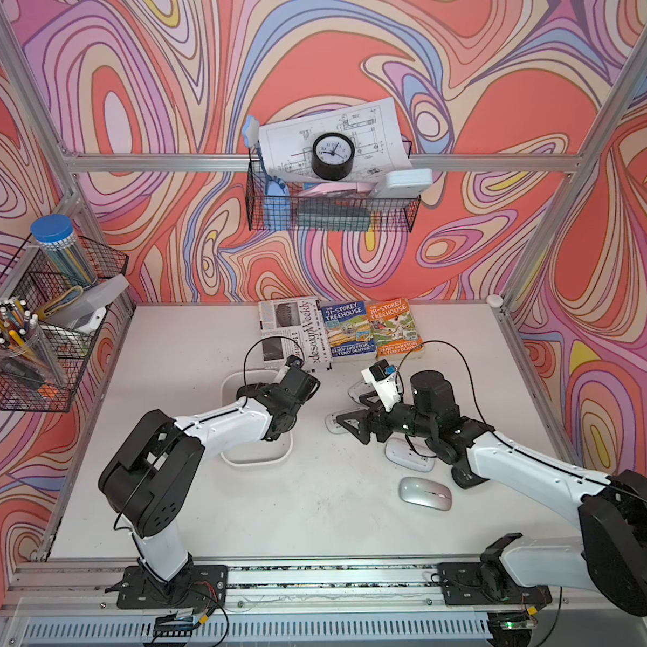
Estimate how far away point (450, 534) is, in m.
0.835
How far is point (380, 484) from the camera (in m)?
0.876
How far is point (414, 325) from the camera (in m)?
1.126
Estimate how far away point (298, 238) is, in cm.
109.8
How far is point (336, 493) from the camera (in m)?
0.866
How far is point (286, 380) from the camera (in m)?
0.739
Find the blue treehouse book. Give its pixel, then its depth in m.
(347, 326), 1.139 m
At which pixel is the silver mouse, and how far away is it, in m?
(427, 493), 0.842 m
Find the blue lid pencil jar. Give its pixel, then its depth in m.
(70, 260), 0.747 m
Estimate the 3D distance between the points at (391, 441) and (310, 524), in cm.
26.1
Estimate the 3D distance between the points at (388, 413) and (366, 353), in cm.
33.7
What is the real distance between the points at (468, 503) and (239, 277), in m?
0.844
